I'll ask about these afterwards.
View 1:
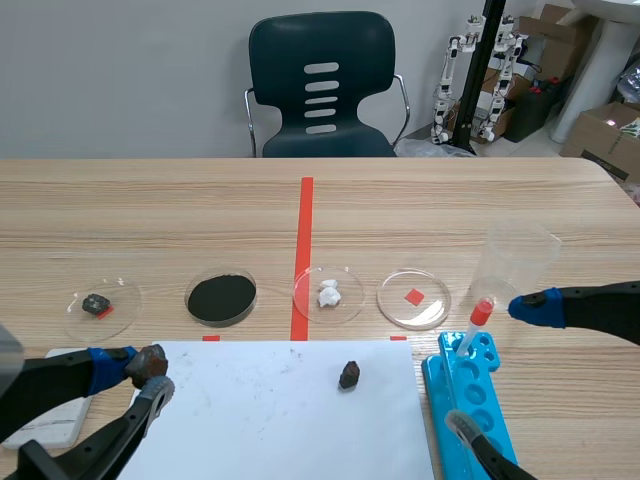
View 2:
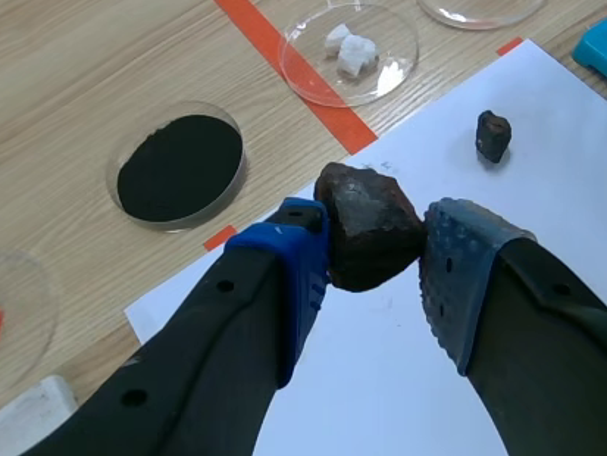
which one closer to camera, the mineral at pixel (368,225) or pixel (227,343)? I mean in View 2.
pixel (227,343)
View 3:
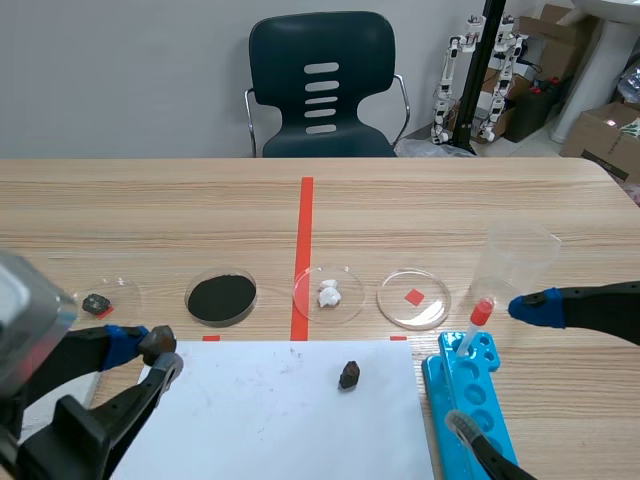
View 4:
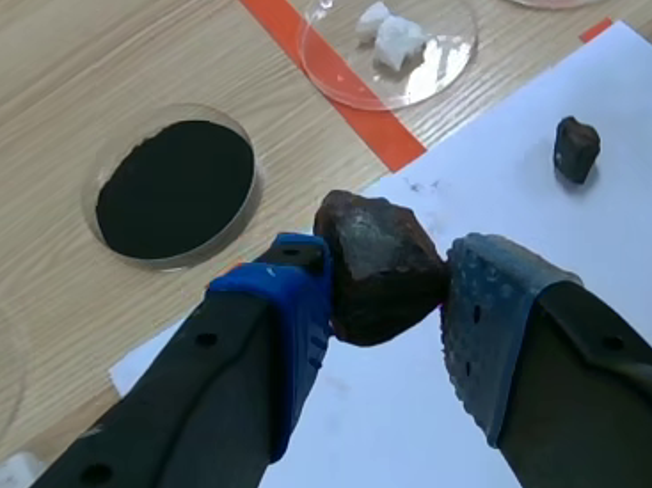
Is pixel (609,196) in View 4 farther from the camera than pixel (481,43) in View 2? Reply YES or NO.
NO
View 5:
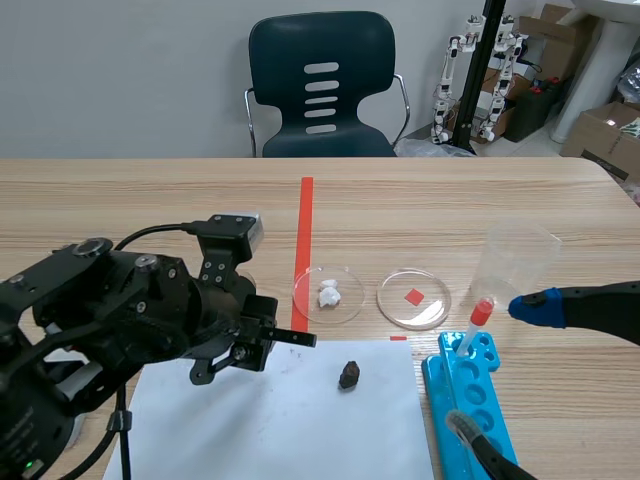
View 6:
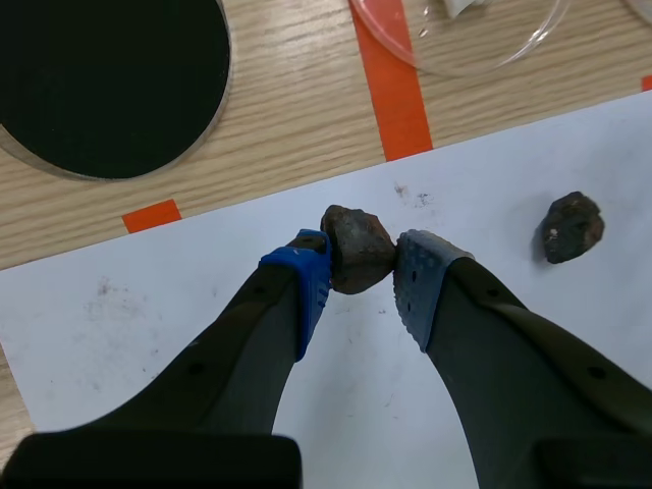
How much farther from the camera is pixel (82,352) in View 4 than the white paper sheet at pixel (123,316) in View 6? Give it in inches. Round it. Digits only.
7
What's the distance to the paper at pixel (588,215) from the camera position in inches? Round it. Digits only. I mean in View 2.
12
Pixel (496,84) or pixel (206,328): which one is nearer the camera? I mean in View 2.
pixel (206,328)
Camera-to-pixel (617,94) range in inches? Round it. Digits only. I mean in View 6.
7
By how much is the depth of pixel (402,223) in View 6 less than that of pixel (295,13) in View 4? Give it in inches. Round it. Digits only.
9
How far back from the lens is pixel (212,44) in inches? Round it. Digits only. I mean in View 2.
16
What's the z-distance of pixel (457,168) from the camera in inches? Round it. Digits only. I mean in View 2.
13
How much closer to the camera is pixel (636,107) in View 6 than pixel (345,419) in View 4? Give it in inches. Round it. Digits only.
4
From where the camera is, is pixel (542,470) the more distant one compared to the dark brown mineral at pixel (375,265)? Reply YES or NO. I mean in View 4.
NO
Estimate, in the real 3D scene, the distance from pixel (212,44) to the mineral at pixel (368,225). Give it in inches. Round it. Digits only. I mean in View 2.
12
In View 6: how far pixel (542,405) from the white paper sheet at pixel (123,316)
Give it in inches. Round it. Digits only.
6
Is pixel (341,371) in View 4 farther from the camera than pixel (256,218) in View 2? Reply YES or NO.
NO
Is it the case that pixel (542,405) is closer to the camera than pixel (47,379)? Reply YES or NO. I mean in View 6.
YES
